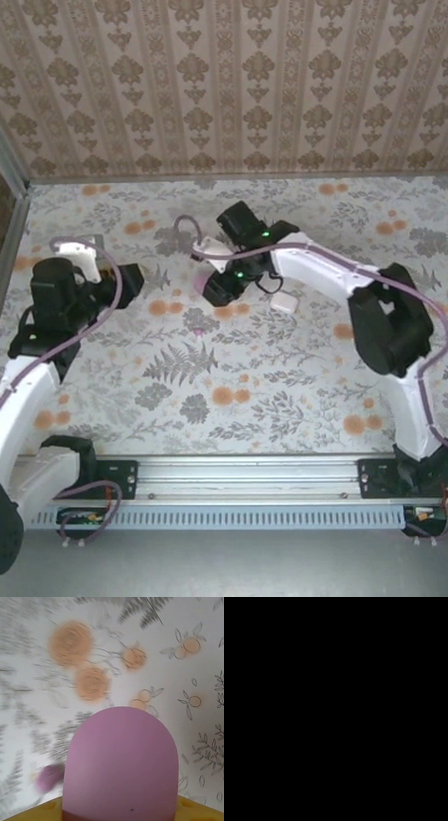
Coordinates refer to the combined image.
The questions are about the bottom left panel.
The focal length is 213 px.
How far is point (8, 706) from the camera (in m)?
0.189
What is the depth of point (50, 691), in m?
0.181
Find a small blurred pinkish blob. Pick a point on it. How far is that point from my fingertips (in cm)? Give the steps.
Where the fingertips would meet: pixel (116, 807), depth ~ 9.3 cm
Small blurred pinkish blob: pixel (50, 777), depth ~ 16.2 cm
Ahead = object depth - fingertip depth = 16.2 - 9.3 = 6.9 cm
Right of the fingertips ~ -5.0 cm
Down from the fingertips ~ 0.3 cm
Distance = sqrt(ahead**2 + right**2 + down**2) = sqrt(6.9**2 + (-5.0)**2 + 0.3**2) = 8.5 cm
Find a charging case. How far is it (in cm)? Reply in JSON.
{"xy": [120, 770], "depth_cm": 7.1}
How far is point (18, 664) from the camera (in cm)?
19.0
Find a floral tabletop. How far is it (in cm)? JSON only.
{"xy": [221, 673], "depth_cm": 15.3}
